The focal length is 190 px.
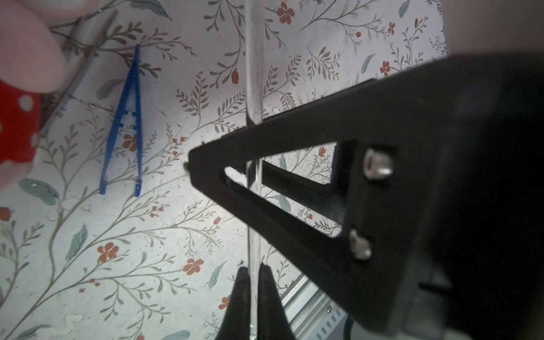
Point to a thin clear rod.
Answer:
(254,74)

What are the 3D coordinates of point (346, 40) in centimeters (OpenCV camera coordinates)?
(10.7, -14.1, 22.3)

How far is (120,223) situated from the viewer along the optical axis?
159 millimetres

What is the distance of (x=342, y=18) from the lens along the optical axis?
0.22 m

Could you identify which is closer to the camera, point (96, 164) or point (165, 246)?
point (96, 164)

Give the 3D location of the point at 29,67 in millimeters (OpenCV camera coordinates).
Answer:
(-88, -37, 74)

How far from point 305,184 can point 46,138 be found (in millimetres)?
176

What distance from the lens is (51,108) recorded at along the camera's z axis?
13.1 cm

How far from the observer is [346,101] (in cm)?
4.4

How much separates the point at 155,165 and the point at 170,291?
0.385ft

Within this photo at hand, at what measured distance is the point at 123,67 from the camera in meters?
0.14

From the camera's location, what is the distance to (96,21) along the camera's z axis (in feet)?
0.44

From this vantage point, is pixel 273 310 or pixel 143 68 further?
pixel 143 68

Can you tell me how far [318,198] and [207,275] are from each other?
6.21 inches

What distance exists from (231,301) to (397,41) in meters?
0.35

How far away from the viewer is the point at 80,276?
154 mm

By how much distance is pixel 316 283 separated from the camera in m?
0.06

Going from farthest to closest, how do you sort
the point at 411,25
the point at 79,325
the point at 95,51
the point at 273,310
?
the point at 411,25
the point at 79,325
the point at 95,51
the point at 273,310
